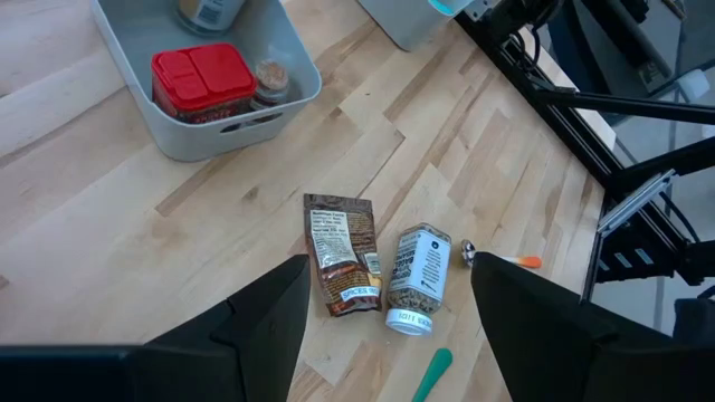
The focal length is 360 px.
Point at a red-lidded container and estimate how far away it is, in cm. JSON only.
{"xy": [203, 77], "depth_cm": 26.1}
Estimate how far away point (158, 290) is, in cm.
28.0
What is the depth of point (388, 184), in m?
0.426
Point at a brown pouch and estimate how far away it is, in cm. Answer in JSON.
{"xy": [340, 268], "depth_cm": 33.8}
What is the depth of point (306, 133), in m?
0.392
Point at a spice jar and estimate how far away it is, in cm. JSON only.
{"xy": [416, 278], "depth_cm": 35.1}
